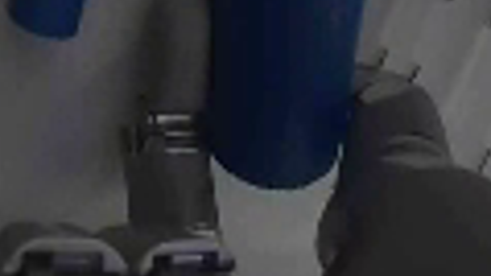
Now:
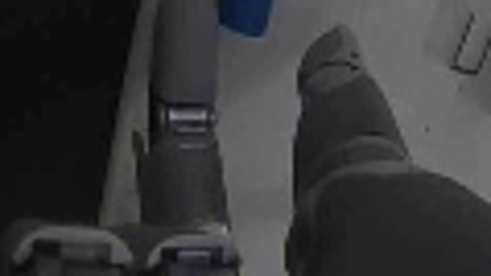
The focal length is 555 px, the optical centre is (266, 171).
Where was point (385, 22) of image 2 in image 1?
hidden
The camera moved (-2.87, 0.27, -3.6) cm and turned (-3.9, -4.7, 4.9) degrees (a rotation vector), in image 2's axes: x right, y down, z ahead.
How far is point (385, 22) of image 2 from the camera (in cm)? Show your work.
Match in image 1: hidden, so can't triangulate
Depth by eye ≈ 18.4 cm
